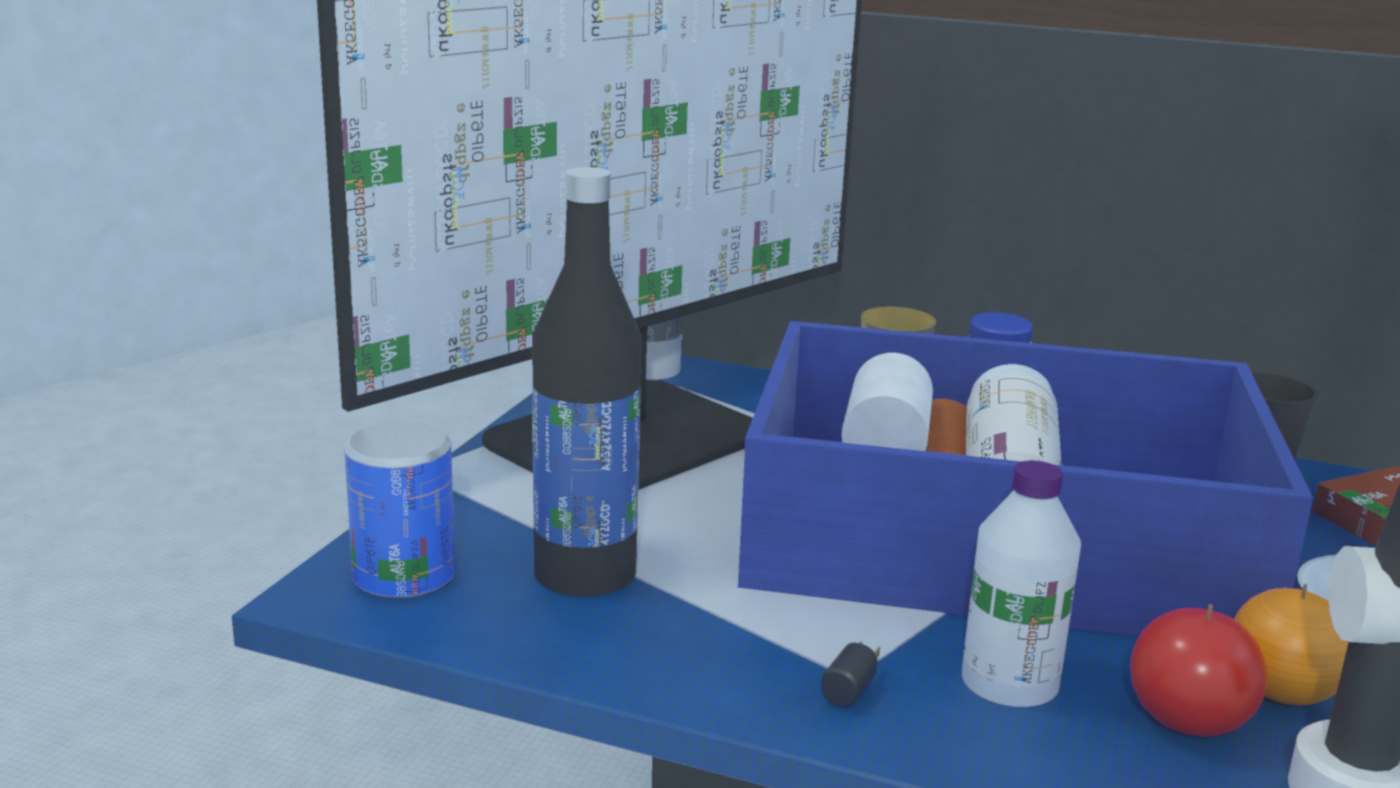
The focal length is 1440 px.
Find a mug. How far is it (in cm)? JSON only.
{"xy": [889, 404], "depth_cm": 108.8}
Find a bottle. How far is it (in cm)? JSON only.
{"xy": [1022, 592], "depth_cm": 89.8}
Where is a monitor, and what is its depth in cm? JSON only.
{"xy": [497, 147], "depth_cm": 109.1}
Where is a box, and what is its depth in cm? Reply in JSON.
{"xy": [1358, 501], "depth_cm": 116.8}
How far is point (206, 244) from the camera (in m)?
3.552
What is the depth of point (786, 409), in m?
1.187
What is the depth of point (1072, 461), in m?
1.237
